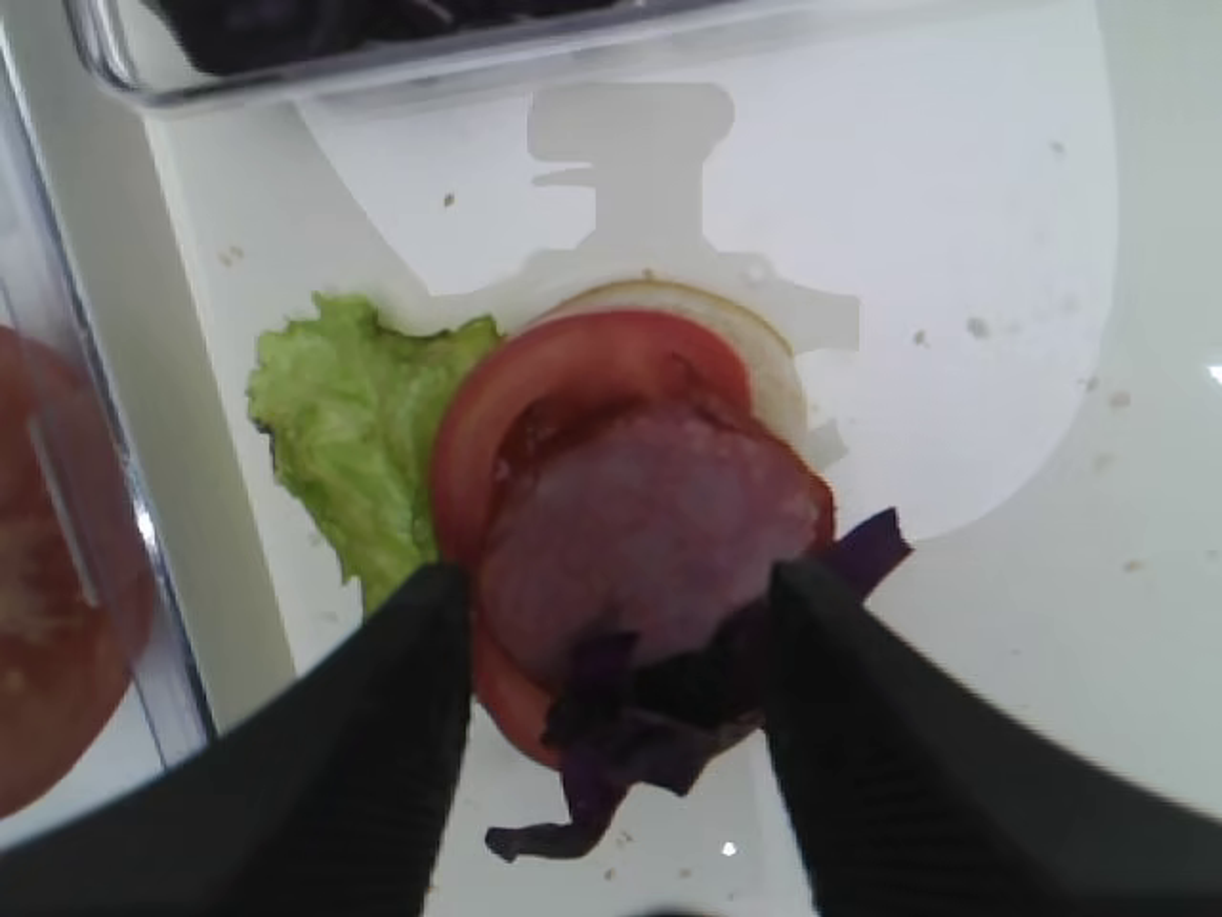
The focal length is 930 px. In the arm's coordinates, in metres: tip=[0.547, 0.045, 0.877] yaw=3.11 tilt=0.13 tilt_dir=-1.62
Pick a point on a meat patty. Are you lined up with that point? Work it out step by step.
Meat patty: pixel (655, 526)
Where the gripper would land: (616, 523)
Offset right in the picture ≈ 0.007 m
Offset up in the picture ≈ -0.002 m
Picture right, in the arm's axes = (cos(yaw), sin(yaw)) = (cos(3.11), sin(3.11)) = (-1.000, 0.032)
Picture up, in the arm's axes = (-sin(yaw), cos(yaw)) = (-0.032, -1.000)
Move = offset right × picture right + offset up × picture up = 0.007 × (-1.000, 0.032) + (-0.002) × (-0.032, -1.000) = (-0.007, 0.002) m
Target = tip + move = (0.547, 0.045) + (-0.007, 0.002) = (0.540, 0.047) m
Length of the move = √((-0.007)² + 0.002²) = 0.007 m
Lined up (within 0.02 m)? 0.007 < 0.02, so yes
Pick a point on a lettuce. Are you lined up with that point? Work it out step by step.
Lettuce: pixel (350, 396)
Where the gripper would land: (616, 523)
Offset right in the picture ≈ -0.052 m
Offset up in the picture ≈ 0.014 m
Picture right, in the arm's axes = (cos(yaw), sin(yaw)) = (cos(3.11), sin(3.11)) = (-1.000, 0.032)
Picture up, in the arm's axes = (-sin(yaw), cos(yaw)) = (-0.032, -1.000)
Move = offset right × picture right + offset up × picture up = -0.052 × (-1.000, 0.032) + 0.014 × (-0.032, -1.000) = (0.052, -0.016) m
Target = tip + move = (0.547, 0.045) + (0.052, -0.016) = (0.599, 0.029) m
Length of the move = √(0.052² + (-0.016)²) = 0.054 m
Lined up (within 0.02 m)? 0.054 ≥ 0.02, so no
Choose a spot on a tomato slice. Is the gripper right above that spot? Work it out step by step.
Tomato slice: pixel (65, 677)
Where the gripper would land: (616, 523)
Offset right in the picture ≈ -0.107 m
Offset up in the picture ≈ -0.037 m
Picture right, in the arm's axes = (cos(yaw), sin(yaw)) = (cos(3.11), sin(3.11)) = (-1.000, 0.032)
Picture up, in the arm's axes = (-sin(yaw), cos(yaw)) = (-0.032, -1.000)
Move = offset right × picture right + offset up × picture up = -0.107 × (-1.000, 0.032) + (-0.037) × (-0.032, -1.000) = (0.108, 0.034) m
Target = tip + move = (0.547, 0.045) + (0.108, 0.034) = (0.655, 0.079) m
Length of the move = √(0.108² + 0.034²) = 0.113 m
Lined up (within 0.02 m)? 0.113 ≥ 0.02, so no
